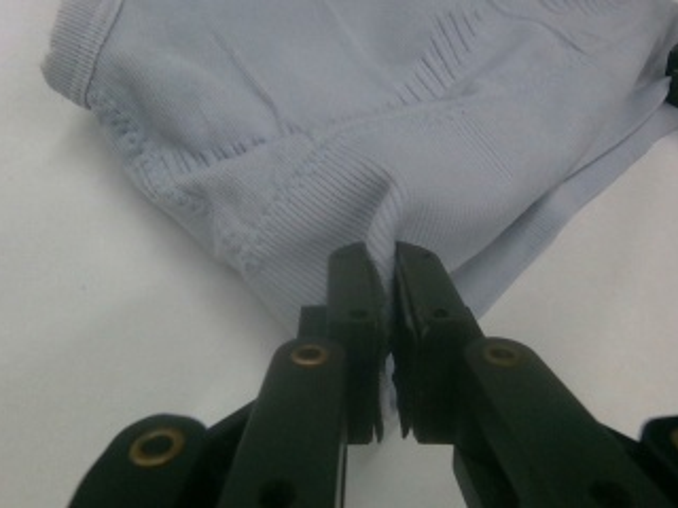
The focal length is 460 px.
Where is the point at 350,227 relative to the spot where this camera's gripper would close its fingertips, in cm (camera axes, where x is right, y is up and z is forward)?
(-0.6, 1.3, 0.1)

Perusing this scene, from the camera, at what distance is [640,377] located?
17.1cm

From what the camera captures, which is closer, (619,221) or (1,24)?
(1,24)

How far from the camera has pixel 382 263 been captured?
0.10 metres

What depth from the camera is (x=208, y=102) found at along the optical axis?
0.409ft

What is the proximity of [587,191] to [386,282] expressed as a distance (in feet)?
0.49

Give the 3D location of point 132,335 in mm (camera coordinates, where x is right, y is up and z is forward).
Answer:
(-58, -23, 128)

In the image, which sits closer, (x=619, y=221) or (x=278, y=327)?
(x=278, y=327)

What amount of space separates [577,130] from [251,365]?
154 mm

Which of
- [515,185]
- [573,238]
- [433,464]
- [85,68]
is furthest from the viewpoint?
[573,238]

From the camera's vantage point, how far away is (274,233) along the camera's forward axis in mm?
109

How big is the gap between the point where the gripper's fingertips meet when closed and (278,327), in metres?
0.04

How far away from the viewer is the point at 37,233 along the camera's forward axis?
13.2cm

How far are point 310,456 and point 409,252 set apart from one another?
0.06 meters

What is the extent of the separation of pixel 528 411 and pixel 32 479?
114 millimetres

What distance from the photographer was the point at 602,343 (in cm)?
17.2

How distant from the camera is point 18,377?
4.57 inches

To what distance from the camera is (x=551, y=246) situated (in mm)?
185

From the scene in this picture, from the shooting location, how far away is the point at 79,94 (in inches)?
4.61

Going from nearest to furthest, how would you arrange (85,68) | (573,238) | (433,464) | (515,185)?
(85,68) < (433,464) < (515,185) < (573,238)

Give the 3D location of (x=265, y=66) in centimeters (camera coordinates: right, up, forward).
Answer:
(-2.3, 6.0, 14.6)

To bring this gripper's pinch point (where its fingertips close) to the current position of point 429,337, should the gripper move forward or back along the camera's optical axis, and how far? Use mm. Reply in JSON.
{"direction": "back", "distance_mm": 37}

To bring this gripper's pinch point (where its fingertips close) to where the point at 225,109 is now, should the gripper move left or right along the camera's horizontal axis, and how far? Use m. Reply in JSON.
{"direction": "left", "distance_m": 0.041}

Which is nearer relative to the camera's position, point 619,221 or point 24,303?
point 24,303

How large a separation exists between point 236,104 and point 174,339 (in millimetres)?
70

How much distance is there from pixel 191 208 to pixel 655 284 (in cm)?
18.9

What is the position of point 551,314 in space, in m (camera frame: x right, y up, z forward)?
(0.079, -0.022, 0.171)
